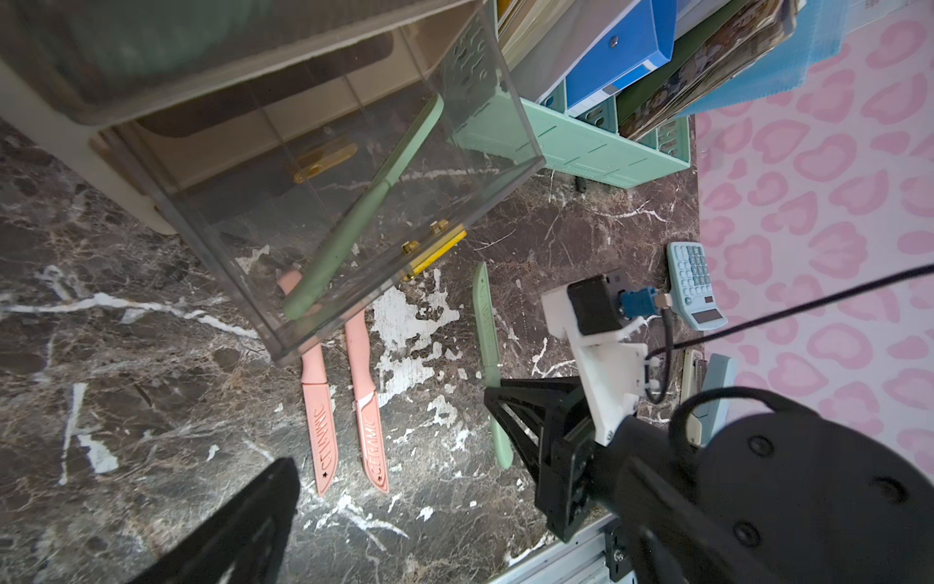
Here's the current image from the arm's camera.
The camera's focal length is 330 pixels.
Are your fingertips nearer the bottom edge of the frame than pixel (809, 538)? No.
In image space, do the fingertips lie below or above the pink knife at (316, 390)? The fingertips appear below the pink knife at (316, 390) in the photo.
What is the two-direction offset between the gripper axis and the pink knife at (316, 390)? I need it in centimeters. It's 11.2 cm to the left and 9.7 cm down in the gripper's frame.
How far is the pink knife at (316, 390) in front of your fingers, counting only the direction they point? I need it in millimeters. About 138 mm, forward only.
